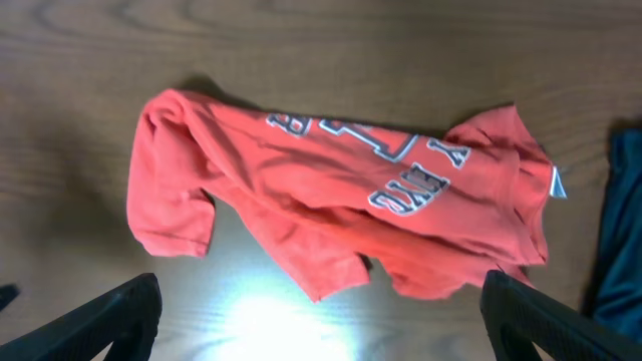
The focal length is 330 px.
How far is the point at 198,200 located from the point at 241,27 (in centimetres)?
22.9

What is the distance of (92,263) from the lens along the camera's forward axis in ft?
1.403

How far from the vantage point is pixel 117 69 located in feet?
1.405

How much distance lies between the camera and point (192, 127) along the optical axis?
1.251ft

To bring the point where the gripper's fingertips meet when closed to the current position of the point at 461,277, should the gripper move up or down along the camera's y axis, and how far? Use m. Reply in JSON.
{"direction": "down", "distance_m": 0.072}

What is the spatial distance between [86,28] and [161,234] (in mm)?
294

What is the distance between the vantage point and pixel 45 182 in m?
0.432

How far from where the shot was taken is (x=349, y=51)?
41.2 cm

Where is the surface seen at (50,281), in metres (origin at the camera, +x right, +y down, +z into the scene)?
(-0.357, 0.137, 0.431)

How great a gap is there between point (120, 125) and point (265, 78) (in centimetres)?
20.2

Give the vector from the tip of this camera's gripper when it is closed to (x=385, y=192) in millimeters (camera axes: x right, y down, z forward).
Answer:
(73, -21, 256)

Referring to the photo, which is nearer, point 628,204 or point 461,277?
point 461,277

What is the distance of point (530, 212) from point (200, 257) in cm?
40.0

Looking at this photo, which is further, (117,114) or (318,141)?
(117,114)

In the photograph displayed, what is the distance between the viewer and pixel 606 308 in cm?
36.4

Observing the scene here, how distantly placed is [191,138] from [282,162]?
0.119 metres

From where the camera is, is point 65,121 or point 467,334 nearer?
point 467,334

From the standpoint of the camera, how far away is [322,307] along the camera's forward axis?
1.348ft

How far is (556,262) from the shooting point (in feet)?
1.300

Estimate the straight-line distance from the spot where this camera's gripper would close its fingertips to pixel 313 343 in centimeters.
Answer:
36.1

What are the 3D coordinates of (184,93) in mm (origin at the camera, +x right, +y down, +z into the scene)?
(-157, -100, 381)

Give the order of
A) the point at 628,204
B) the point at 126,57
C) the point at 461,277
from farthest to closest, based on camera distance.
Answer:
the point at 126,57
the point at 628,204
the point at 461,277

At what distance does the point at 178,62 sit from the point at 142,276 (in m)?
0.404

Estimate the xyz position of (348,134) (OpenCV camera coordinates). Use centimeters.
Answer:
(3.7, -5.3, 39.6)

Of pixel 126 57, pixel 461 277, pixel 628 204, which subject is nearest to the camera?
pixel 461 277

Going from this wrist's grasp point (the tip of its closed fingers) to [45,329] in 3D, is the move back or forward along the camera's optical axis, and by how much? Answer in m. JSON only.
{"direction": "back", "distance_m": 0.032}

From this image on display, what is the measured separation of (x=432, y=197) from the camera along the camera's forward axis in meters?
0.349
